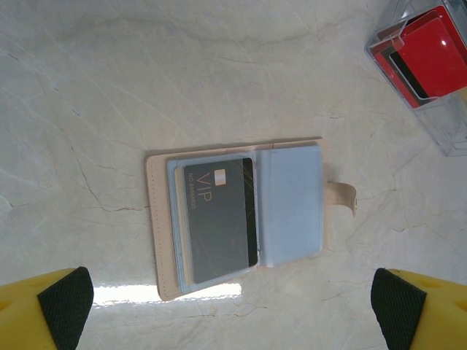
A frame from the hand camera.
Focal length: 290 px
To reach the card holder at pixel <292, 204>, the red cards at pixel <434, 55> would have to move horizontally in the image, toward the left.
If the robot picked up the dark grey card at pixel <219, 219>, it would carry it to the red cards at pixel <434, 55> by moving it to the right in the frame.
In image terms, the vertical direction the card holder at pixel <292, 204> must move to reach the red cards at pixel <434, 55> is up.
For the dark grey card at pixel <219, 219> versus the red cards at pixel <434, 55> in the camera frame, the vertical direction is down.
